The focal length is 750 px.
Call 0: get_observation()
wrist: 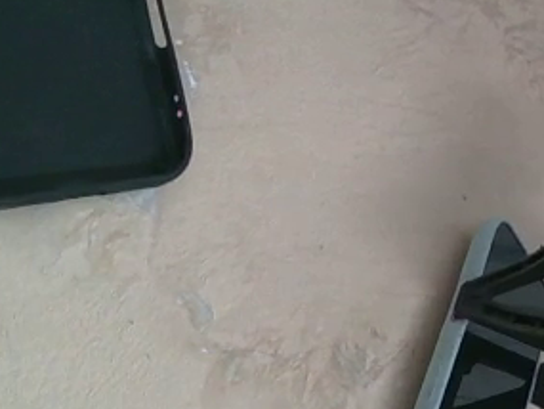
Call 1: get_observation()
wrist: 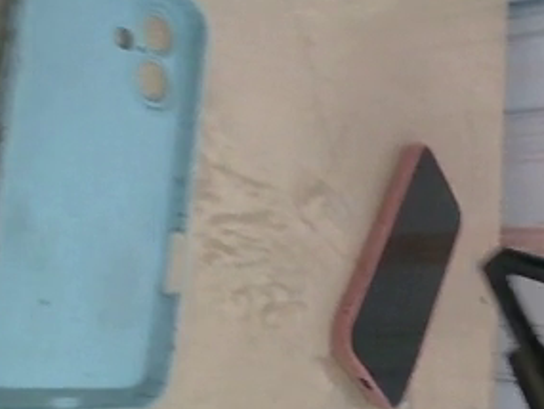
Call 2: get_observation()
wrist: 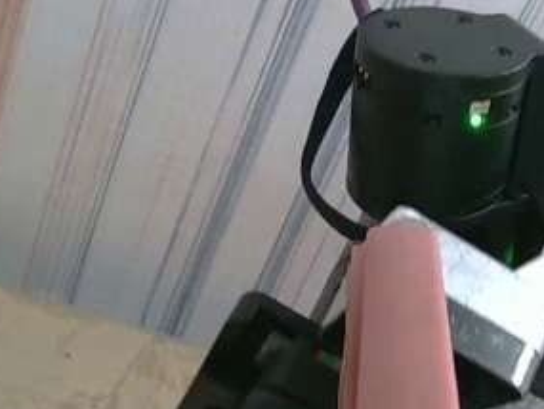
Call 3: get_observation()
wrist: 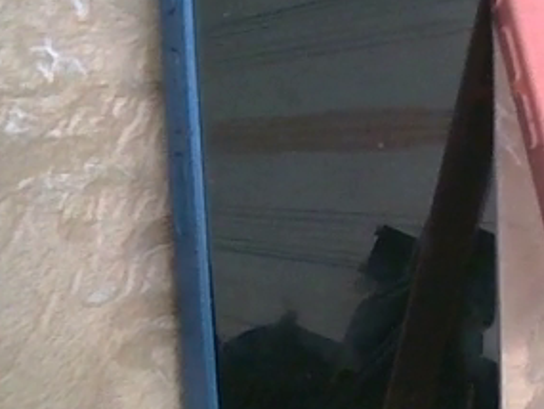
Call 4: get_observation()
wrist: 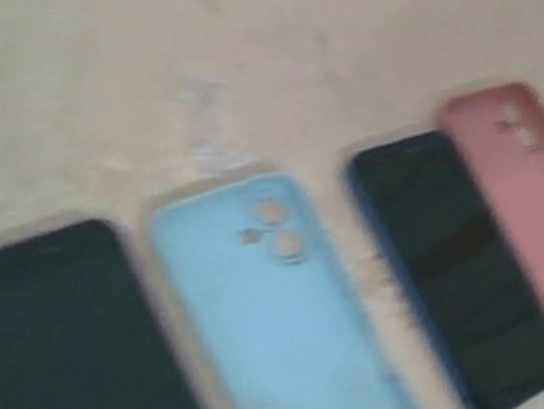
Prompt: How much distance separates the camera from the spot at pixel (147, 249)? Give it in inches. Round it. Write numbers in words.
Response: Thirteen inches

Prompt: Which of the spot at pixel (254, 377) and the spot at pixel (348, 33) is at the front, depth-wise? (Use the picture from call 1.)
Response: The spot at pixel (254, 377)

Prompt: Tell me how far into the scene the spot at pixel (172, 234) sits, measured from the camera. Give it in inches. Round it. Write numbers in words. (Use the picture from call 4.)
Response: Thirteen inches

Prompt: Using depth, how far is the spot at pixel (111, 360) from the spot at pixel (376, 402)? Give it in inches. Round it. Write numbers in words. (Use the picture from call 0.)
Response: Four inches

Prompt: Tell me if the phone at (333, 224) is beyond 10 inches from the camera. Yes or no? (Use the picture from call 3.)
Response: No

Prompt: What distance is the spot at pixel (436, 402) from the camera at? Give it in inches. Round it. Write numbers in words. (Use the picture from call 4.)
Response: Thirteen inches

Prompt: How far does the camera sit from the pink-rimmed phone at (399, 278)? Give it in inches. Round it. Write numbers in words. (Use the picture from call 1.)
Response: Sixteen inches

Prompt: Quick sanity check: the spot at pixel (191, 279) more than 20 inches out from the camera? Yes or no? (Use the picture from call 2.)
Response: Yes

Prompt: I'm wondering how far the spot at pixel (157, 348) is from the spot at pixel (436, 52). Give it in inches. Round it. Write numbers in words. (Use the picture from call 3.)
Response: Three inches

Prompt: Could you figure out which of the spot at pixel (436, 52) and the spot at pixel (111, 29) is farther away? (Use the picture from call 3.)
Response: The spot at pixel (436, 52)

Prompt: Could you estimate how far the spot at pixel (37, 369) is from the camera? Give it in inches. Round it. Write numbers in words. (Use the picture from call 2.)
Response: Twenty-five inches

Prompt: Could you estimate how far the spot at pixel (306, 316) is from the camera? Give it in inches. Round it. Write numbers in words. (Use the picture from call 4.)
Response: Thirteen inches

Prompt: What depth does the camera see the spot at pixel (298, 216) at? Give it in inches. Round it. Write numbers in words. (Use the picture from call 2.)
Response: Twenty-nine inches

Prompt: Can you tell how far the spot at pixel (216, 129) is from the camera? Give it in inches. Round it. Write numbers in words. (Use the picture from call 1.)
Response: Twelve inches

